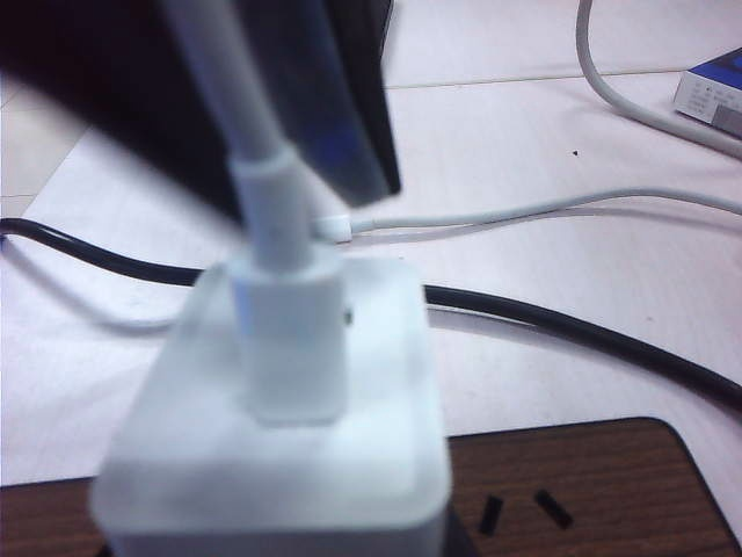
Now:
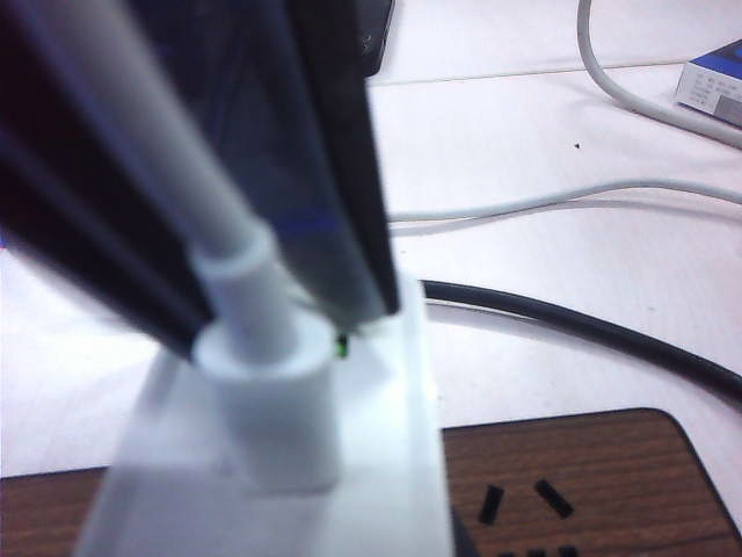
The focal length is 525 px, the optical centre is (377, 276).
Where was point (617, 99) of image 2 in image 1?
[615, 106]
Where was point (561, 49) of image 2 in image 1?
[559, 55]
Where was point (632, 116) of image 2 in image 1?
[630, 124]
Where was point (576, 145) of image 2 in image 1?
[574, 152]
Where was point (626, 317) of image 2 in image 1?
[625, 325]
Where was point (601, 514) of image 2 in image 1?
[601, 526]
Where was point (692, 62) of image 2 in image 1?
[691, 70]
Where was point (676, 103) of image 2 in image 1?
[674, 112]
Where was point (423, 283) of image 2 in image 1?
[423, 288]
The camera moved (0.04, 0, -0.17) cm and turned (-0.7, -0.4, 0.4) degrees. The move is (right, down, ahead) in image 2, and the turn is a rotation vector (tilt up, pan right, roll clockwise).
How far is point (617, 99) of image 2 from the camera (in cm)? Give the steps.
Same point in image 1: (615, 106)
Lens distortion: small
Without the rotation = (615, 106) rotated by (0.7, 0.4, -0.4) degrees = (619, 97)
Parallax in x = 619 − 617 = 2 px, too small to triangulate
Depth ≈ 30.4 cm
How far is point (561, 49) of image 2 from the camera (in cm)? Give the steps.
Same point in image 1: (559, 55)
Lens distortion: small
Without the rotation = (559, 55) rotated by (0.7, 0.4, -0.4) degrees = (563, 46)
Parallax in y = 46 − 49 = -3 px, too small to triangulate
Depth ≈ 36.2 cm
